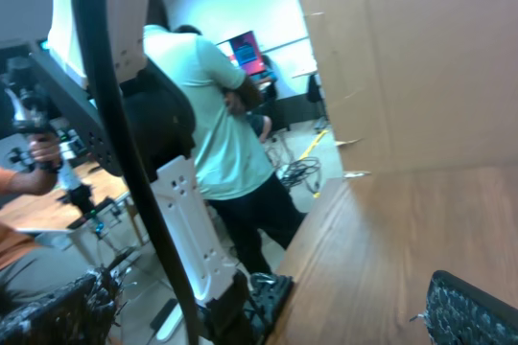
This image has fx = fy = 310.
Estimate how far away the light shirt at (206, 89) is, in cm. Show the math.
Actual span ≈ 60.4 cm
Opposite edges: (184, 33), (247, 193)
Apparent span = √((247 - 184)² + (193 - 33)²) = 172 px
Distance = focal length · actual span / apparent span = 310 · 60.4 / 172 = 108.9 cm
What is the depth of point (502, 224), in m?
0.565
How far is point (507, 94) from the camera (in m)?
0.664
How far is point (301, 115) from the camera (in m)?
4.489
